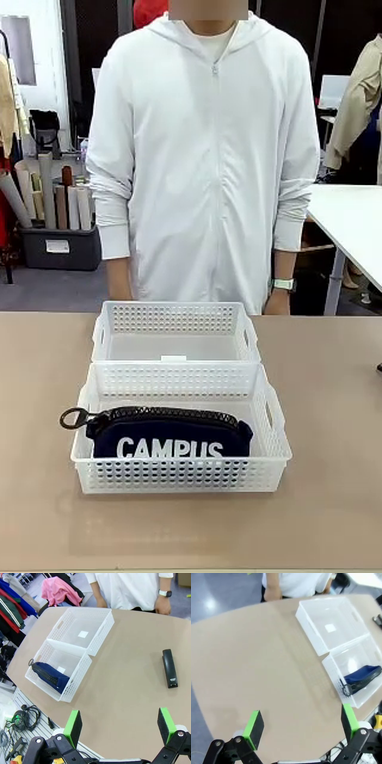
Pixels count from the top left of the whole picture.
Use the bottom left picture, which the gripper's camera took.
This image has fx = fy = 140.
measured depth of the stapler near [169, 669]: 421 mm.
